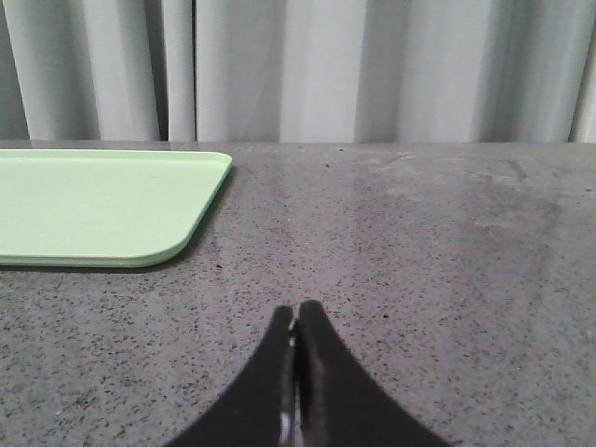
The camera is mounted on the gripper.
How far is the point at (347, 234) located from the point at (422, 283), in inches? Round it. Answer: 3 inches
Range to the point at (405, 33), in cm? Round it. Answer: 62 centimetres
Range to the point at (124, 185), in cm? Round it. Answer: 48 centimetres
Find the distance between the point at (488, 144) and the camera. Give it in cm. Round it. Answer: 64 centimetres
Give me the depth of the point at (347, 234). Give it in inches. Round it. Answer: 15 inches
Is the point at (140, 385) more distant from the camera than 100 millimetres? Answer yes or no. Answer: yes
